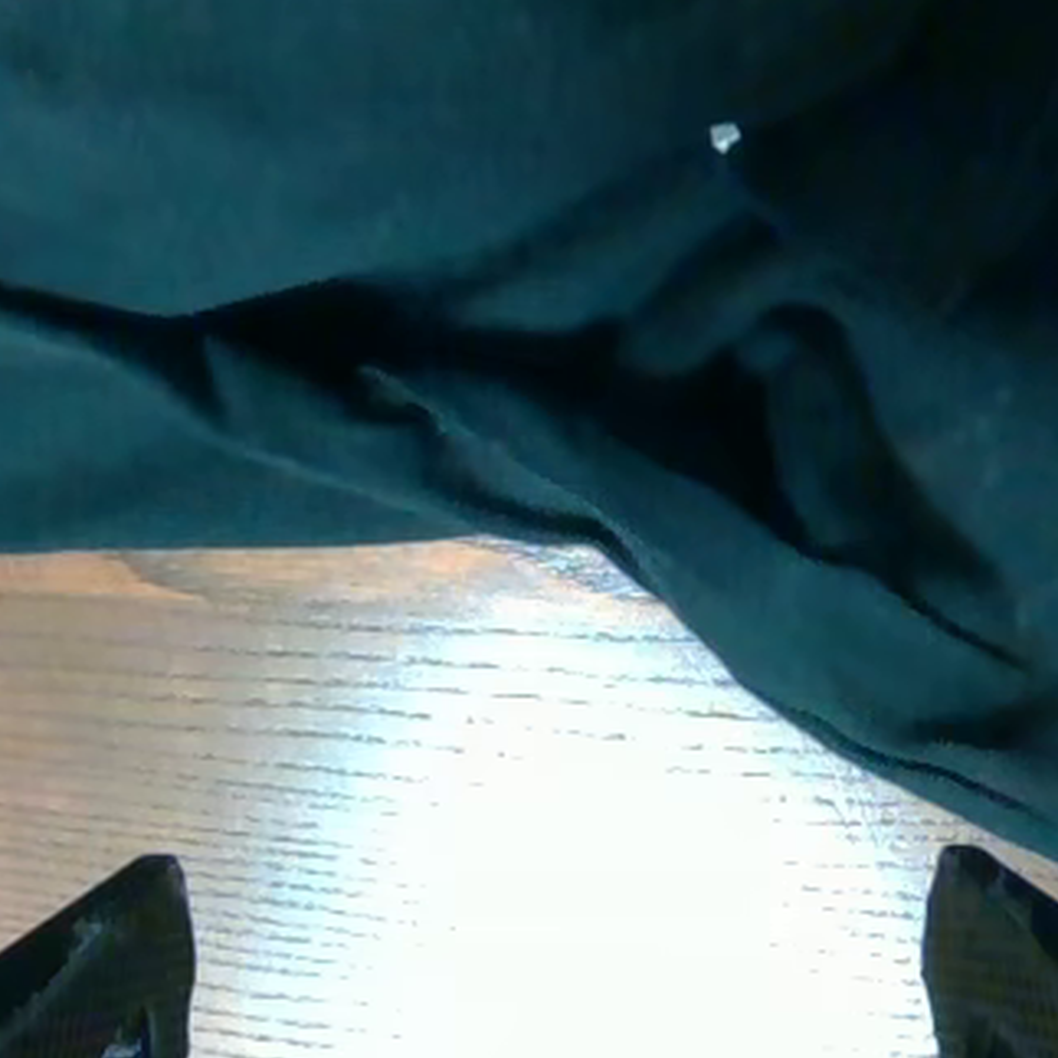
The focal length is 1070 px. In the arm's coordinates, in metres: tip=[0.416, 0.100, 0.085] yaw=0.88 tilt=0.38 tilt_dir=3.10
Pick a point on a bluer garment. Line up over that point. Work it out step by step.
Bluer garment: at (1007, 302)
Where the gripper would land: (681, 680)
Offset right in the image ≈ 0.049 m
Offset up in the image ≈ 0.064 m
Image right, in the arm's axes = (cos(yaw), sin(yaw)) = (cos(0.88), sin(0.88)) = (0.637, 0.771)
Image up, in the arm's axes = (-sin(yaw), cos(yaw)) = (-0.771, 0.637)
Move = offset right × image right + offset up × image up = 0.049 × (0.637, 0.771) + 0.064 × (-0.771, 0.637) = (-0.018, 0.079) m
New position = tip + move = (0.416, 0.100) + (-0.018, 0.079) = (0.398, 0.179) m
Length of the move = √((-0.018)² + 0.079²) = 0.081 m
Lined up before moving (within 0.02 m)? 0.081 ≥ 0.02, so no
